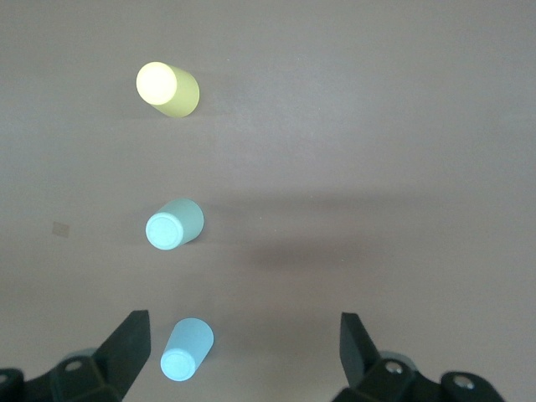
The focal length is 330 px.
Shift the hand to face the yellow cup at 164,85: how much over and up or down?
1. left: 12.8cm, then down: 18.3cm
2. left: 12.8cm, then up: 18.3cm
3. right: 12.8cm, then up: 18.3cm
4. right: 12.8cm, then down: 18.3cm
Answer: 2. left: 12.8cm, then up: 18.3cm
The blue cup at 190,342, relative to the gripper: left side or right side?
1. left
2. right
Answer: 1. left
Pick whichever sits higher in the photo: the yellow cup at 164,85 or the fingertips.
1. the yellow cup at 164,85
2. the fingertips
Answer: 1. the yellow cup at 164,85
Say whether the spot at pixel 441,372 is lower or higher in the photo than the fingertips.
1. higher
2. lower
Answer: 2. lower
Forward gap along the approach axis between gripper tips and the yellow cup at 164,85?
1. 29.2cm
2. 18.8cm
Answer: 1. 29.2cm
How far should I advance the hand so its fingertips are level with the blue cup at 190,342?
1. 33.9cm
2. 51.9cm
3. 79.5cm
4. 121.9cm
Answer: 1. 33.9cm
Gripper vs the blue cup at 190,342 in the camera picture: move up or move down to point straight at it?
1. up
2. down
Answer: 2. down
